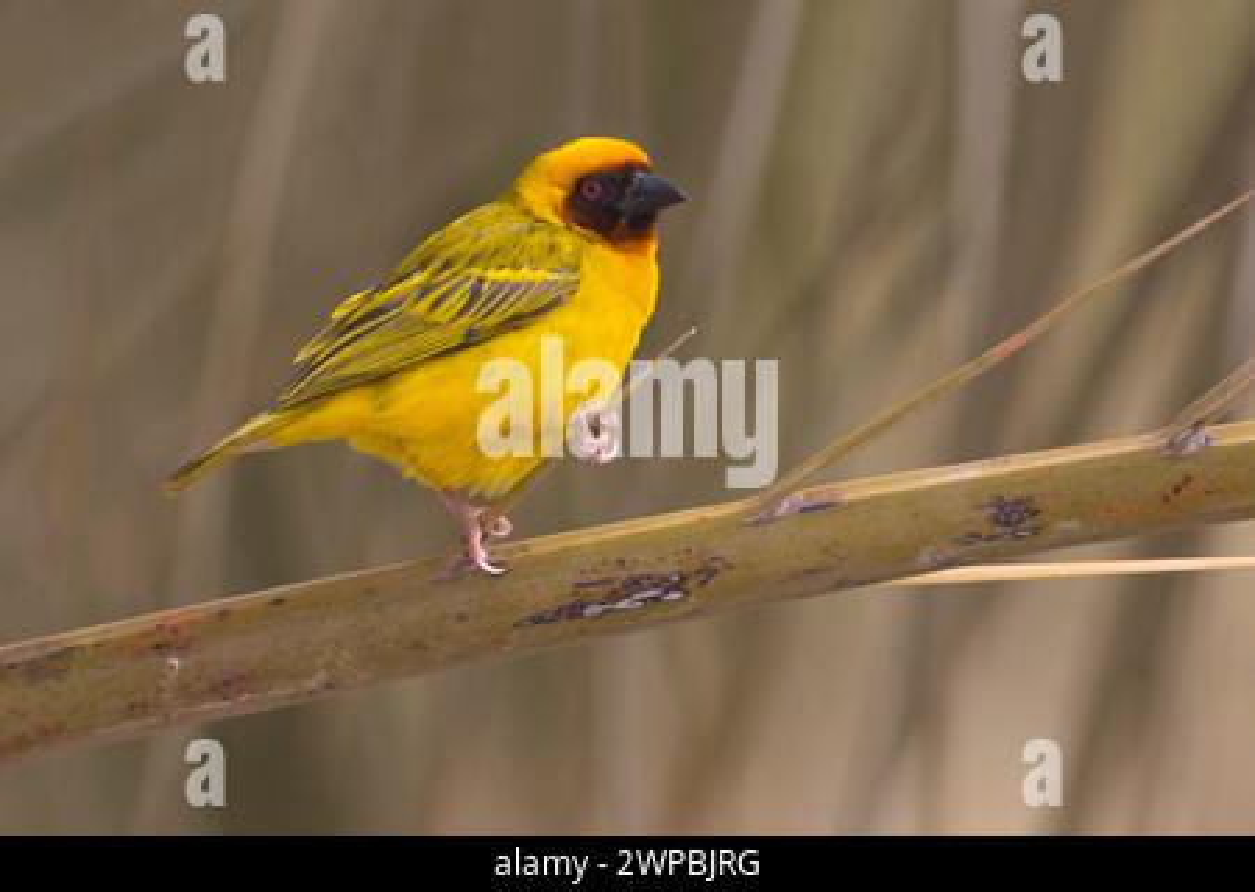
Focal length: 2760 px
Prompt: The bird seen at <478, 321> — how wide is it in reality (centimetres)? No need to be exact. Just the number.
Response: 6

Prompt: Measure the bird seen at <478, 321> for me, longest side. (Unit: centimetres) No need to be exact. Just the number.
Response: 13

